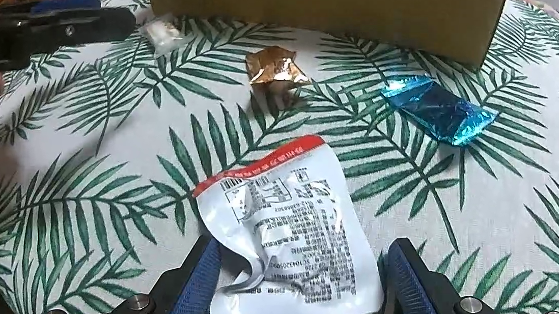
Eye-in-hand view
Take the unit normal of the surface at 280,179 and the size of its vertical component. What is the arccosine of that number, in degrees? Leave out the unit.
17
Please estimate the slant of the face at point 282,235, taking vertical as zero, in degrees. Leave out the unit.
78
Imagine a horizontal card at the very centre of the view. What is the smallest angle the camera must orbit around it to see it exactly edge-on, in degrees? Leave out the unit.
52
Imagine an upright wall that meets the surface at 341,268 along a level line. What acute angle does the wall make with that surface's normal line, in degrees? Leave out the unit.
33
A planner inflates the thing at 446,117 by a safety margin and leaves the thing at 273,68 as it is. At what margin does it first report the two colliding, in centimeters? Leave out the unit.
4
